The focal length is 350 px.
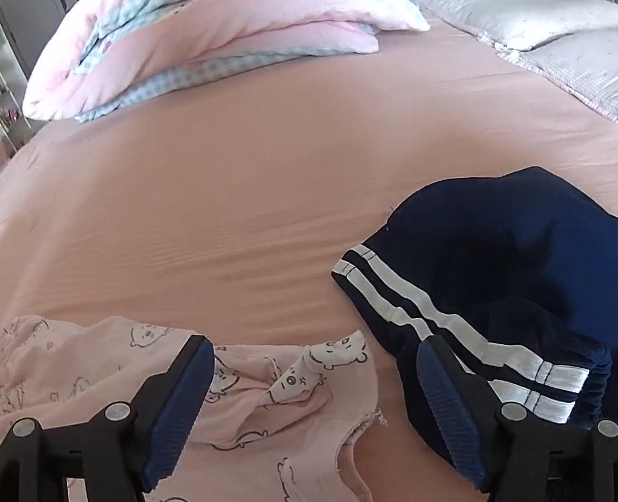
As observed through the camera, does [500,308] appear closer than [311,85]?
Yes

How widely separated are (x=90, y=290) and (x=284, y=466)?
0.915 feet

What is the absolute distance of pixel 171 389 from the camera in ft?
0.277

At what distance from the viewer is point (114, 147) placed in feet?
1.923

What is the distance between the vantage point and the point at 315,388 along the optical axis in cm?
20.1

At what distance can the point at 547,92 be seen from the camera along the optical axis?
37.3 cm

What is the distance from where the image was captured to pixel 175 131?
0.540 meters

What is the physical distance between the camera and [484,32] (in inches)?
21.03

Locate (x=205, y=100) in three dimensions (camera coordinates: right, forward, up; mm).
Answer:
(-197, 606, 282)

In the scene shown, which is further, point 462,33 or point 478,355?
point 462,33

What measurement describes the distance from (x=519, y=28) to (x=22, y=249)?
933mm

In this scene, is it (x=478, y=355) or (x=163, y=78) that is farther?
(x=163, y=78)

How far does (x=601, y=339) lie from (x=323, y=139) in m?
0.348

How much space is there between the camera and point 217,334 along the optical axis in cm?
25.4

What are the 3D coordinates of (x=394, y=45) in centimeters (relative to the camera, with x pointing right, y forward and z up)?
(16.1, 58.3, 39.2)

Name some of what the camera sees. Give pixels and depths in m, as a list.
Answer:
- navy shorts [578,278]: 0.133 m

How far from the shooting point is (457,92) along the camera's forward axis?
1.353 feet

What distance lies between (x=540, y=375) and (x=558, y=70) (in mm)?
497
